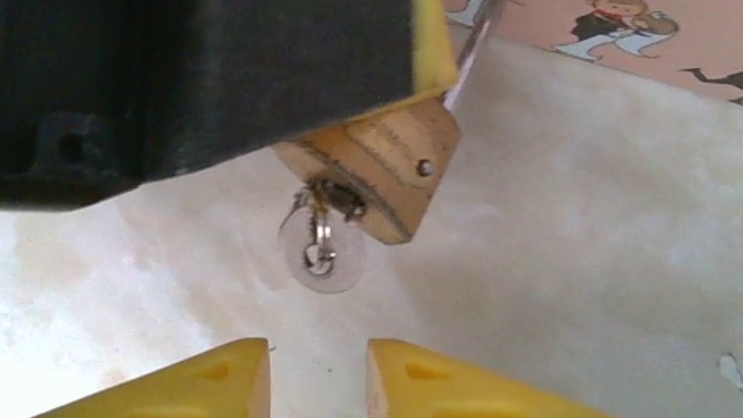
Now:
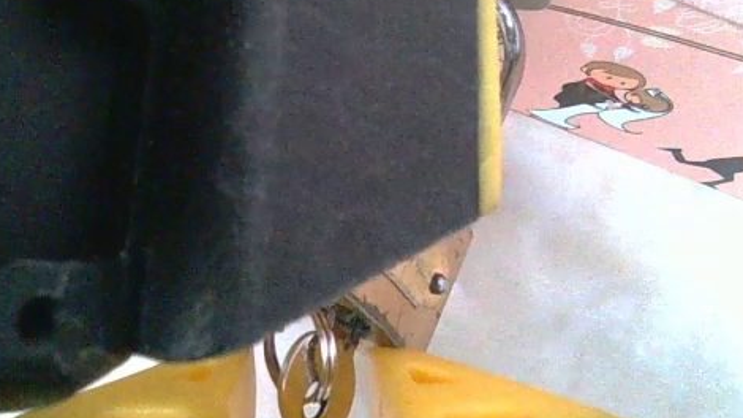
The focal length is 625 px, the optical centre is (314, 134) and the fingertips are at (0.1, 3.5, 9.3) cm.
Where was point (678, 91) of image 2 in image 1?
[679, 11]
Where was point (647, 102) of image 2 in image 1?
[654, 25]
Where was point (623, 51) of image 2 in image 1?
out of view
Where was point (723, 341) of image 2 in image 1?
out of view
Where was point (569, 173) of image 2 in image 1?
[598, 101]
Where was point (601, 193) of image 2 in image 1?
[629, 118]
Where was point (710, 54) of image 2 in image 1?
out of view
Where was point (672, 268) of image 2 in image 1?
[705, 182]
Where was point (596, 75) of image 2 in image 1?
[602, 5]
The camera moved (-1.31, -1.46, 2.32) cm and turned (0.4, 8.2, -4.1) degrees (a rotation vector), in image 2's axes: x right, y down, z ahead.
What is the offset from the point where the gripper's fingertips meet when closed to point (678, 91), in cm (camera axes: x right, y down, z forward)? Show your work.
Match in image 1: (679, 11)
Lens distortion: small
Corrected for the turn = (679, 11) rotated by (-0.4, -8.2, 4.1) degrees = (574, 45)
Shift in x = 574 - 678 = -104 px
Pixels from centre = 574 - 314 = 260 px
Depth = (focal length * move right - pixels from centre * move ahead) / shift = (625 * (-1.31) - 260 * 2.32) / (-104) = (-818.75 - 603.2) / (-104) = -1421.95 / (-104) = 13.7 cm
Right of the camera = (x - centre x) * depth / focal length = (678 - 314) * 13.7 / 625 = 8.0 cm
Down from the camera = (y - centre y) * depth / focal length = (91 - 134) * 13.7 / 625 = -0.9 cm
From the fingertips = (right, down, depth) - fingertips = (8.0, -0.9, 13.7) - (0.1, 3.5, 9.3) = (7.9, -4.4, 4.4) cm
If I closed now, would that point be between the fingertips? no
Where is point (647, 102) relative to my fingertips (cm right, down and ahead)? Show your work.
Match in image 1: (654, 25)
Lens distortion: small
Corrected for the turn = (654, 25) rotated by (-0.4, -8.2, 4.1) degrees = (552, 56)
Shift in x = 552 - 647 = -95 px
Pixels from centre = 552 - 314 = 238 px
Depth = (focal length * move right - pixels from centre * move ahead) / shift = (625 * (-1.31) - 238 * 2.32) / (-95) = (-818.75 - 552.16) / (-95) = -1370.91 / (-95) = 14.4 cm
Right of the camera = (x - centre x) * depth / focal length = (647 - 314) * 14.4 / 625 = 7.7 cm
Down from the camera = (y - centre y) * depth / focal length = (102 - 134) * 14.4 / 625 = -0.7 cm
From the fingertips = (right, down, depth) - fingertips = (7.7, -0.7, 14.4) - (0.1, 3.5, 9.3) = (7.6, -4.2, 5.1) cm
If I closed now, would that point be between the fingertips? no
